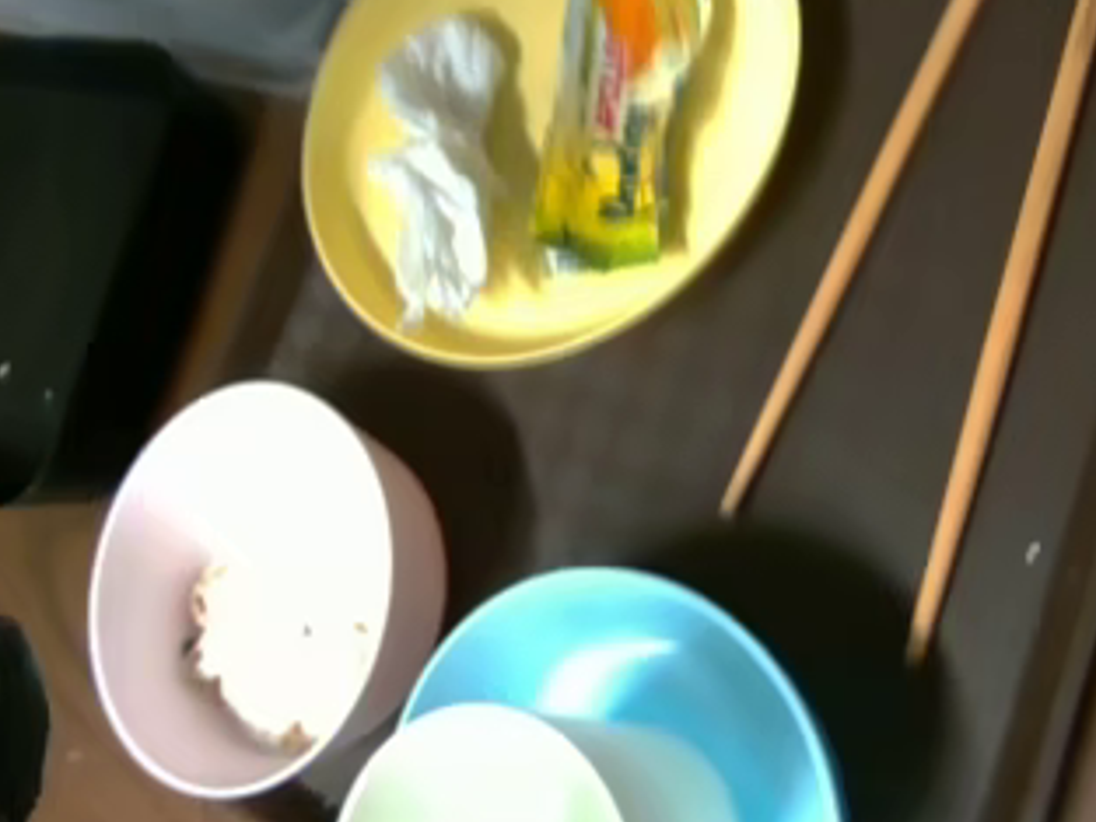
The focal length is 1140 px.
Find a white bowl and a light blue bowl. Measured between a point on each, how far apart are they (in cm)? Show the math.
White bowl: pixel (267, 491), depth ≈ 37.8 cm
Light blue bowl: pixel (597, 645), depth ≈ 30.3 cm
Offset across the image ≈ 11.2 cm
Depth offset = 37.8 - 30.3 = 7.5 cm
Straight-line distance = sqrt(offset across the image^2 + depth offset^2) = sqrt(11.2^2 + 7.5^2) = 13.5 cm
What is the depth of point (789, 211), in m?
0.332
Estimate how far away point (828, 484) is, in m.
0.306
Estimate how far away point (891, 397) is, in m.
0.304
